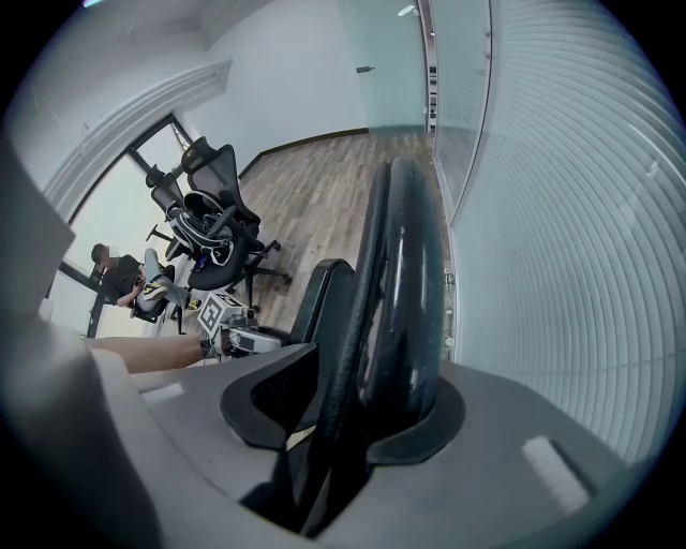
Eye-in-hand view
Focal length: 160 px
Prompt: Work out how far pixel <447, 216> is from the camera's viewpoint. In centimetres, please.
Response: It's roughly 112.6 cm from the lens.

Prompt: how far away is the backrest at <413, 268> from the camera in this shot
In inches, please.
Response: Maybe 2.5 in.

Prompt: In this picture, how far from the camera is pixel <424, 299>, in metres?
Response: 0.060 m, roughly.

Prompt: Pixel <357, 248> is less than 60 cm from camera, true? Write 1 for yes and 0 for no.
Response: 0

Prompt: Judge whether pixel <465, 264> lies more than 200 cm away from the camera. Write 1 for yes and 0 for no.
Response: 0

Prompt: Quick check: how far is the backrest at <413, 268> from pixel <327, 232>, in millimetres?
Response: My estimate is 1344 mm.

